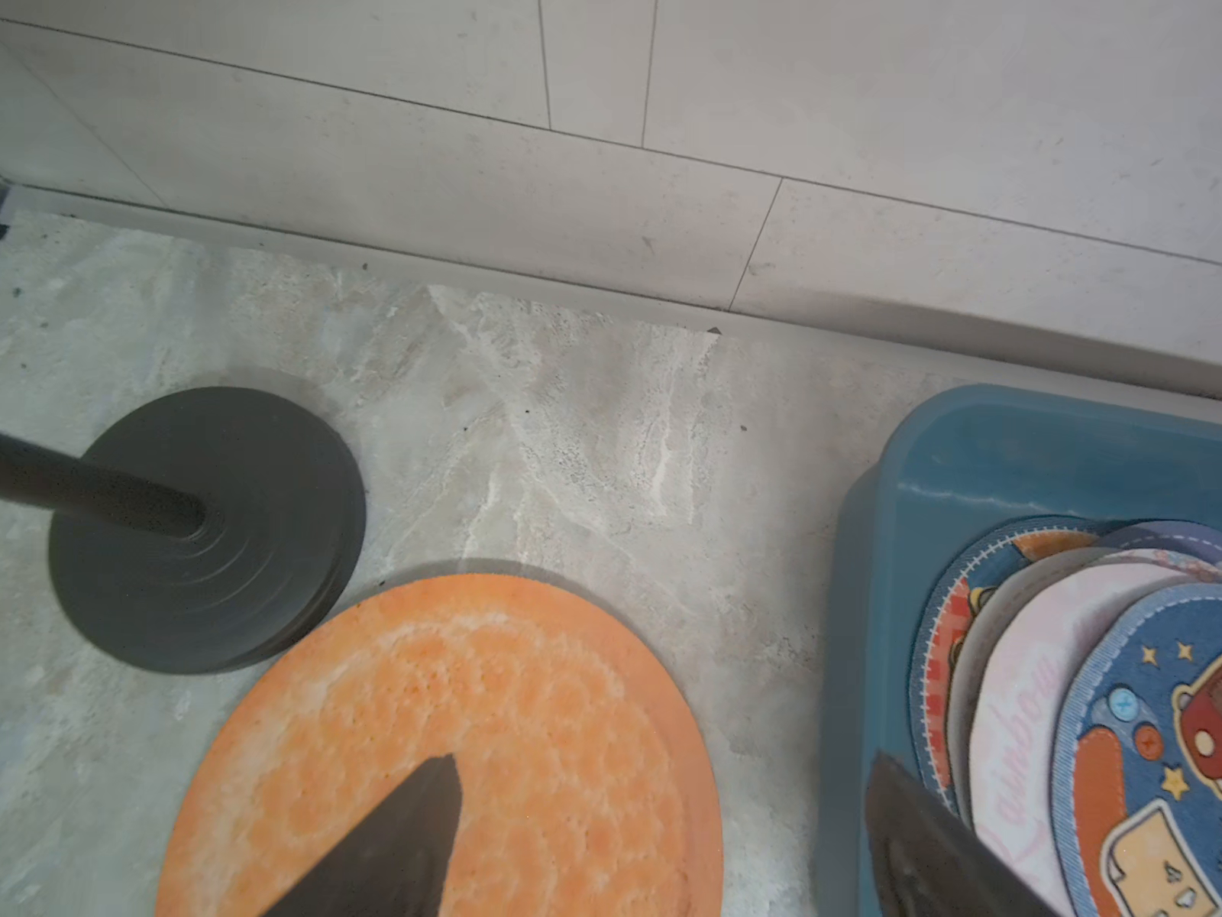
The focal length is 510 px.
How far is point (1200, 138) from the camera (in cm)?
19.0
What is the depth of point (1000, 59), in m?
0.174
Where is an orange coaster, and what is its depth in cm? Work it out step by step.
Position in the image: (488, 670)
Edge pixels: (212, 745), (703, 745)
Size in pixels = 703 − 212 = 491 px
Physical size ≈ 19.2 cm
Depth = focal length × physical size ÷ size in pixels = 510 × 19.2 ÷ 491 = 19.9 cm
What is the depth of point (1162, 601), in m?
0.235
